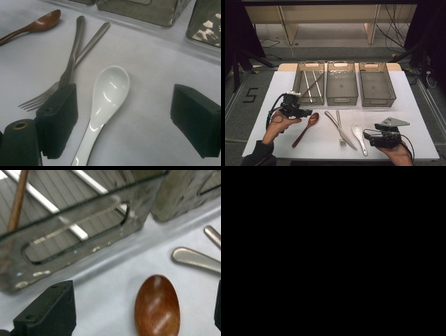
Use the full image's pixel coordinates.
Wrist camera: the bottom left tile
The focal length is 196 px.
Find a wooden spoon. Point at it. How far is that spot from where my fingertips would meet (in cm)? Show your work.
Where the fingertips would meet: at (146, 290), depth ≈ 11.4 cm
Wooden spoon: at (157, 315), depth ≈ 16.7 cm
Ahead = object depth - fingertip depth = 16.7 - 11.4 = 5.3 cm
Right of the fingertips ≈ 1.4 cm
Down from the fingertips ≈ 2.5 cm
Distance = sqrt(ahead^2 + right^2 + down^2) = sqrt(5.3^2 + 1.4^2 + 2.5^2) = 6.0 cm
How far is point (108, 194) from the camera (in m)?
0.123
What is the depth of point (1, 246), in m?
0.106
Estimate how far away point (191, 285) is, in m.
0.200
